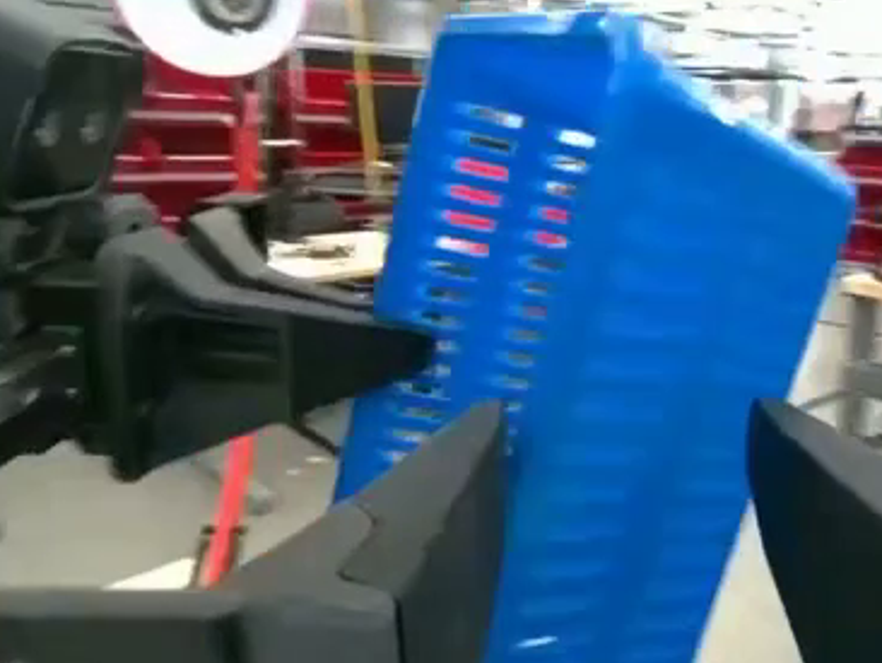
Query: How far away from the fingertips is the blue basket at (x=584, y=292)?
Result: 2.1 centimetres
